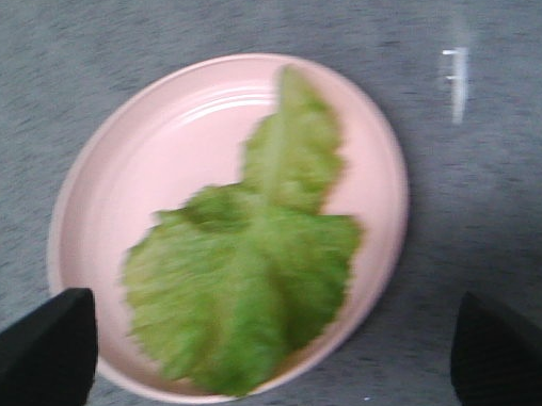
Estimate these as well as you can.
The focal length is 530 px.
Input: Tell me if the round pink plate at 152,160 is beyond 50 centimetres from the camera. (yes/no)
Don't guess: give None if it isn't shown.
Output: No.
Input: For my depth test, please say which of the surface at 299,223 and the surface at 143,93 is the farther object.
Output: The surface at 143,93.
